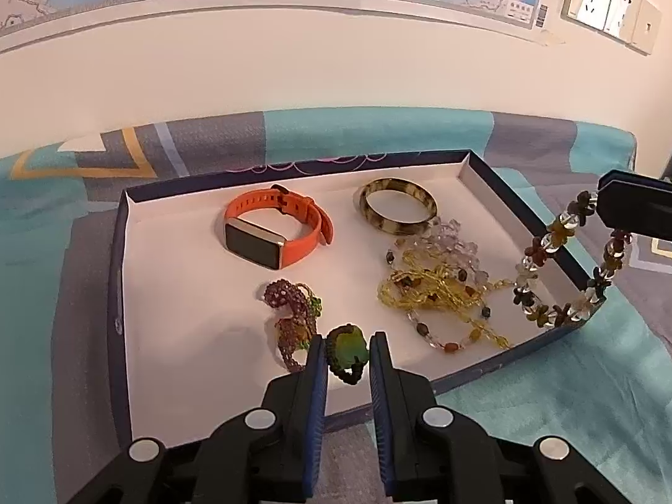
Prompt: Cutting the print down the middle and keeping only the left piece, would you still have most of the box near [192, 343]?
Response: yes

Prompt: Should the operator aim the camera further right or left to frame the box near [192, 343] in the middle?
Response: left

